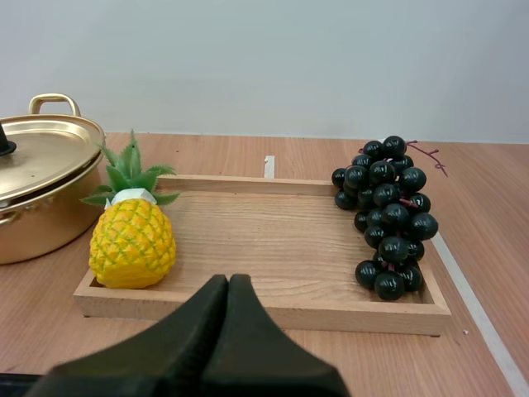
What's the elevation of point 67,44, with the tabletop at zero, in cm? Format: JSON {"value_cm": 12.2}
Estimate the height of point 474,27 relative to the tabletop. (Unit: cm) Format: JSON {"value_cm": 14.9}
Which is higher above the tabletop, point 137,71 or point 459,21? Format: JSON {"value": "point 459,21"}
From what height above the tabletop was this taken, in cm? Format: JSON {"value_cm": 21.3}
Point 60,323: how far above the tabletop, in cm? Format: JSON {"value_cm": 0.0}
